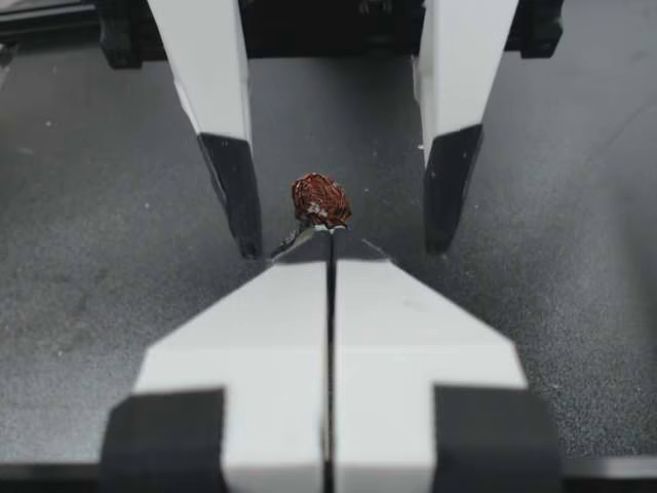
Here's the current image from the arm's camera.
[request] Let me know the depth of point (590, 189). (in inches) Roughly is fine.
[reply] Around 15 inches.
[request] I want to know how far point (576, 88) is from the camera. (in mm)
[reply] Around 444 millimetres.
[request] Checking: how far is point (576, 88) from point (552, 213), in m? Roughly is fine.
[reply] Around 0.11 metres.
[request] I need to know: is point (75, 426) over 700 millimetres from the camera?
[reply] No.
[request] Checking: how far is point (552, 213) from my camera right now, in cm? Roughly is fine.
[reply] Around 38 centimetres.
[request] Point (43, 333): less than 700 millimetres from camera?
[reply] Yes.
